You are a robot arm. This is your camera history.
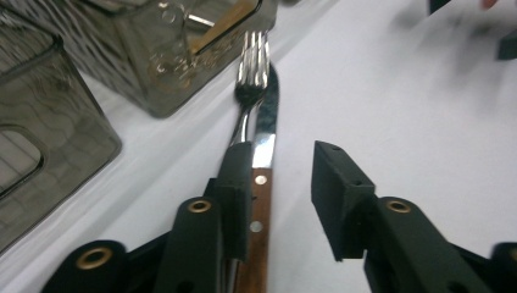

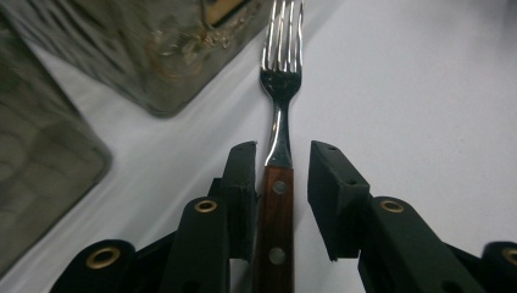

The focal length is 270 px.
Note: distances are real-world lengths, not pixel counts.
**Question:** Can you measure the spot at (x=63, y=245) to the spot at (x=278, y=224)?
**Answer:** ~8.5 cm

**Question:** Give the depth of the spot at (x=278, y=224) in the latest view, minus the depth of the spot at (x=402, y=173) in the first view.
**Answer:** -8.7 cm

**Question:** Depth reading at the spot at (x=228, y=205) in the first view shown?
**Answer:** ~7.5 cm

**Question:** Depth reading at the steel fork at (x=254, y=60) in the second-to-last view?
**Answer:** ~21.5 cm

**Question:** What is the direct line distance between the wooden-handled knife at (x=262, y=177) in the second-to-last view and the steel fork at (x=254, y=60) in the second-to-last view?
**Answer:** ~10.6 cm

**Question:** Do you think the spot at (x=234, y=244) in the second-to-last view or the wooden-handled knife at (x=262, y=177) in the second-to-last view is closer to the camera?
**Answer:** the spot at (x=234, y=244) in the second-to-last view

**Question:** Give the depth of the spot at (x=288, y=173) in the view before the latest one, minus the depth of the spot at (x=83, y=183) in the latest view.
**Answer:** 6.3 cm

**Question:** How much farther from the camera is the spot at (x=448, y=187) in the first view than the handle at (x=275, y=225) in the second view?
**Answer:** 8.3 cm

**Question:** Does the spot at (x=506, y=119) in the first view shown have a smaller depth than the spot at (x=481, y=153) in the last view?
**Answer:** no

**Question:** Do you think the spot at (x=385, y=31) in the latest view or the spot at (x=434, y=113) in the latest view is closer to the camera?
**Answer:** the spot at (x=434, y=113) in the latest view

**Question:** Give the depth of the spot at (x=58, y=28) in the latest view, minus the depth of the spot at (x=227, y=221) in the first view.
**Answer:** 4.0 cm

